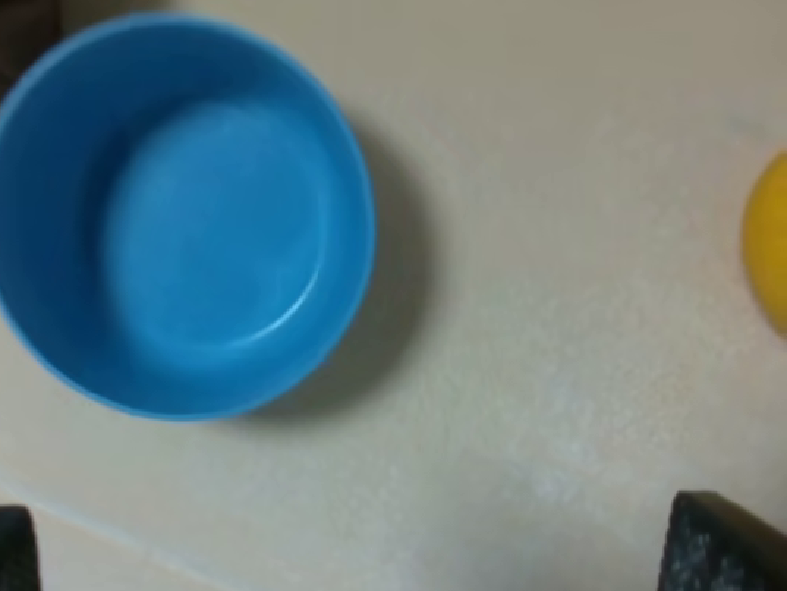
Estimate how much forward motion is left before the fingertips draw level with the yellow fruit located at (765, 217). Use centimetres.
17.2 centimetres
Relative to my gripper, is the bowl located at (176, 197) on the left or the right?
Left
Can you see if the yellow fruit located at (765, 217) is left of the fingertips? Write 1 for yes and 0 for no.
0
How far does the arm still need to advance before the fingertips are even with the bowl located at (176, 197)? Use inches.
7.8 inches
